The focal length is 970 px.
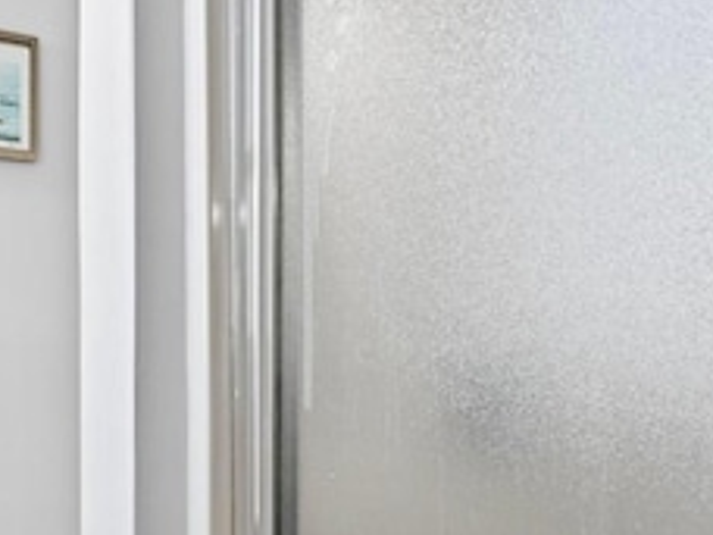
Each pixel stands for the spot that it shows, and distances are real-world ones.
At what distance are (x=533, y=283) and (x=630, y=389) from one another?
121 millimetres

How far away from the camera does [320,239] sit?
3.49 feet

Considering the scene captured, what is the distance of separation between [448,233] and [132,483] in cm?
43

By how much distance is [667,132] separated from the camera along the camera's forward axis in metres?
0.80

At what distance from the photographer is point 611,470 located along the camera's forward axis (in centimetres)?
80

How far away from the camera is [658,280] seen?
79 cm

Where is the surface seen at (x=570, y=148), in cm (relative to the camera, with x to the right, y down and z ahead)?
(16, -9, 85)

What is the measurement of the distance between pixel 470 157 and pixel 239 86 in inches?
12.8

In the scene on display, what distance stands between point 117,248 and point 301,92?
267mm

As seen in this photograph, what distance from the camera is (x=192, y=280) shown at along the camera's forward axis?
112cm

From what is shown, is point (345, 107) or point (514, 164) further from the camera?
point (345, 107)

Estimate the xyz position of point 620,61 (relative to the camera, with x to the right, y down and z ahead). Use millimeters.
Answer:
(188, -151, 831)

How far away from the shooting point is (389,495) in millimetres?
959

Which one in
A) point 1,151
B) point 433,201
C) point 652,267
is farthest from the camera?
point 1,151

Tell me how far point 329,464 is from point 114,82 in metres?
0.50

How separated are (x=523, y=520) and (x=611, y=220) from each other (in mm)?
250

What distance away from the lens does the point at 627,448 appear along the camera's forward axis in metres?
0.79

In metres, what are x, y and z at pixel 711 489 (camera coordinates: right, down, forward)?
(0.24, 0.16, 0.74)

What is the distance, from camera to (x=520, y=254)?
877mm

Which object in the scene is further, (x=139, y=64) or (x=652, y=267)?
(x=139, y=64)

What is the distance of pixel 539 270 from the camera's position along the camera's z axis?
2.83 feet

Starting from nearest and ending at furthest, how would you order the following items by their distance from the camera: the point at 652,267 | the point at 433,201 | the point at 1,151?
1. the point at 652,267
2. the point at 433,201
3. the point at 1,151

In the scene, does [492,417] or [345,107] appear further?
[345,107]
